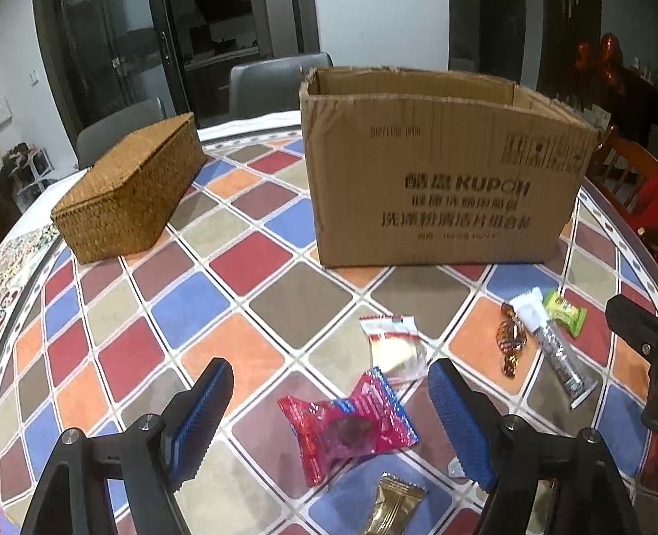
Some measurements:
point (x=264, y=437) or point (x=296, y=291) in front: point (x=264, y=437)
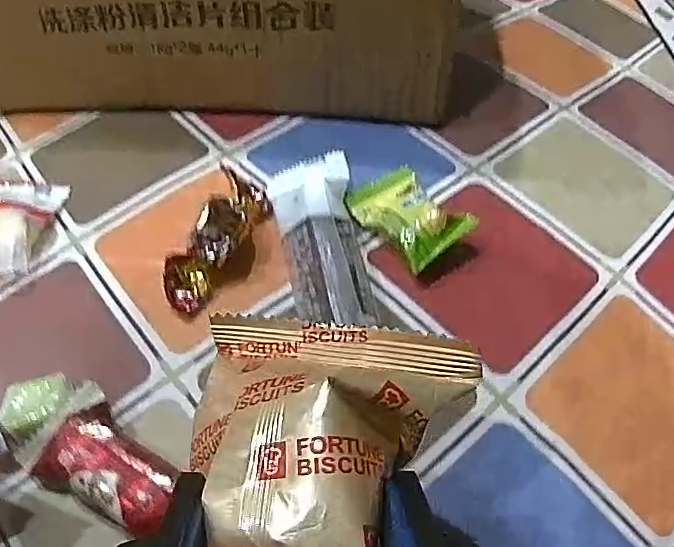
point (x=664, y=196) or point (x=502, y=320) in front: point (x=502, y=320)
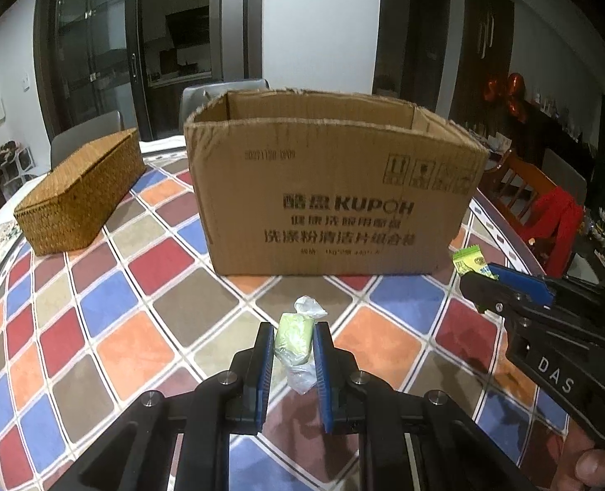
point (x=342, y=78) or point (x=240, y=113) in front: point (x=240, y=113)
